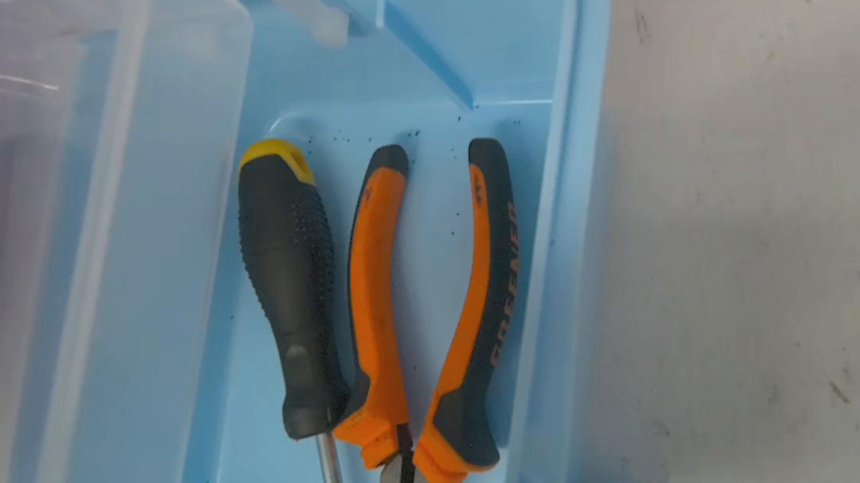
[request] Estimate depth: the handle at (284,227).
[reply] 179 millimetres
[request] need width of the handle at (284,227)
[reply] 26 millimetres
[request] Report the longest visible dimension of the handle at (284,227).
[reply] 96 millimetres
